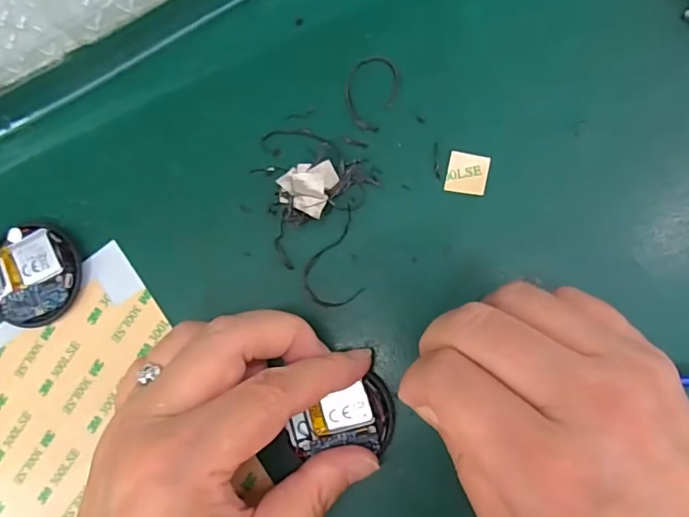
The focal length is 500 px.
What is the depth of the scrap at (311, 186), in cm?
19.2
